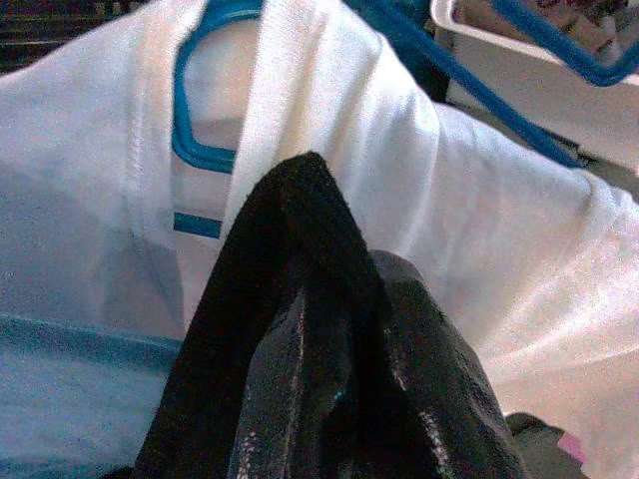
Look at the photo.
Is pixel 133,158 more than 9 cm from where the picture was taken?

yes

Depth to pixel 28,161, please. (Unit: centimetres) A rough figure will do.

14 cm

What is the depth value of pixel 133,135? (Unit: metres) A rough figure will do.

0.14 m

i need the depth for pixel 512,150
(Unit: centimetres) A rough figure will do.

14 cm

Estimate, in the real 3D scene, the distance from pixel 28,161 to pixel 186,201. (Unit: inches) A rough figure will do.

2 in

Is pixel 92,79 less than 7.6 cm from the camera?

no

